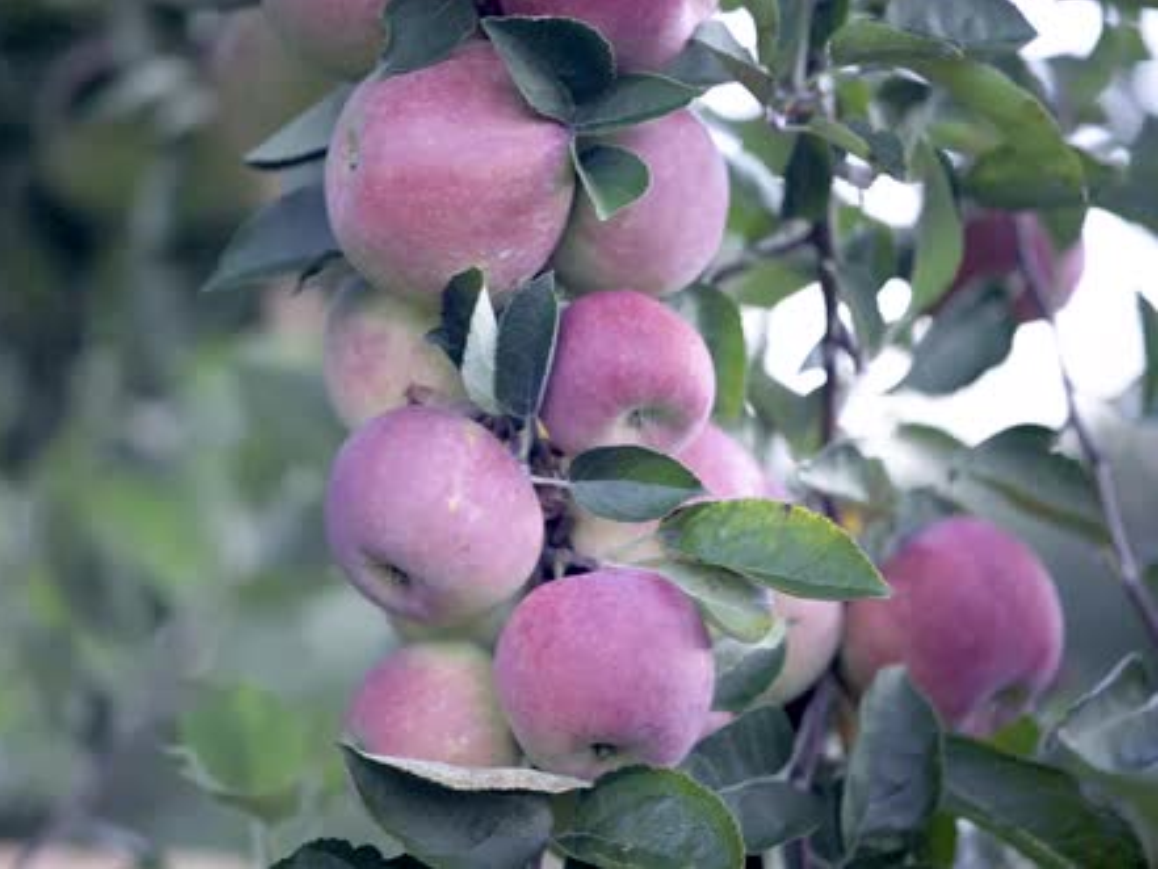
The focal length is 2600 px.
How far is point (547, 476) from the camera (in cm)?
76.5
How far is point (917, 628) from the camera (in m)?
0.835
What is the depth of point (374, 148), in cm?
74.5
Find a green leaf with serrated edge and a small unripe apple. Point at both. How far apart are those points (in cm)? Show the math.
Green leaf with serrated edge: at (773, 547), depth ~ 71.9 cm
Small unripe apple: at (447, 177), depth ~ 74.0 cm
Gap across the image ~ 13.8 cm
Depth gap = 74.0 - 71.9 = 2.1 cm
Total distance = sqrt(gap across the image**2 + depth gap**2) = sqrt(13.8**2 + 2.1**2) = 14.0 cm
